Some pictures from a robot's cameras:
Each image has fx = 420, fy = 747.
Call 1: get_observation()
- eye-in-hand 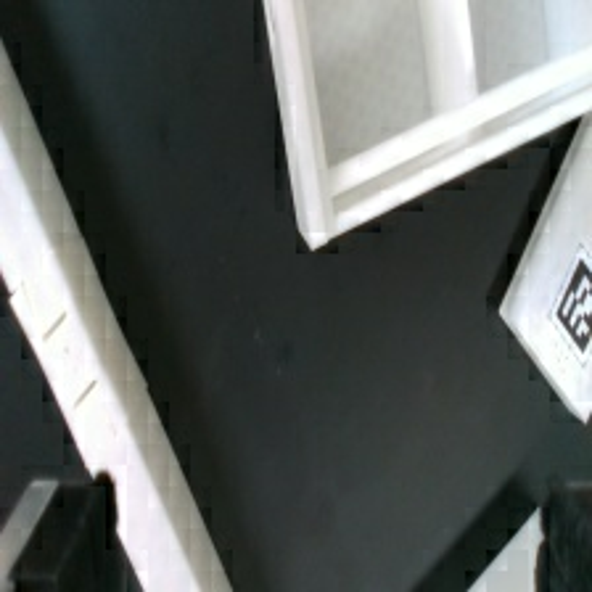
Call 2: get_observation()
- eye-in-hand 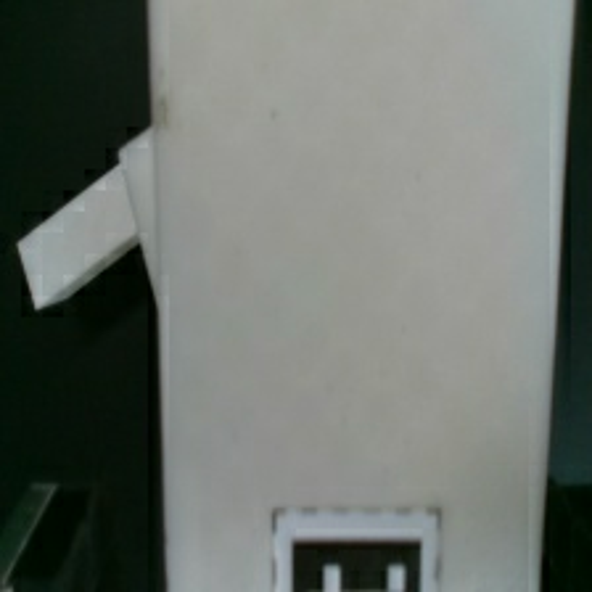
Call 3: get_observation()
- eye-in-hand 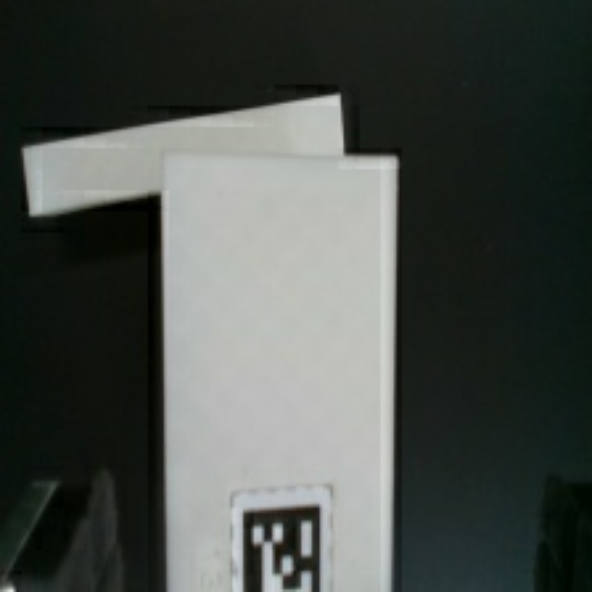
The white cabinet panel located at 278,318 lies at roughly 4.0 inches from the camera.
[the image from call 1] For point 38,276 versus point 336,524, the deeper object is point 336,524.
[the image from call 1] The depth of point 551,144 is 8.4 inches.
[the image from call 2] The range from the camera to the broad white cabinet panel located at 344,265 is 2.3 inches.
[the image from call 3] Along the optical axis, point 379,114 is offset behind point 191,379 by 6.5 inches.
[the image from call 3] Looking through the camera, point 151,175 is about 8.8 inches away.
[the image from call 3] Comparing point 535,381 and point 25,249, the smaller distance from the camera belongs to point 25,249.
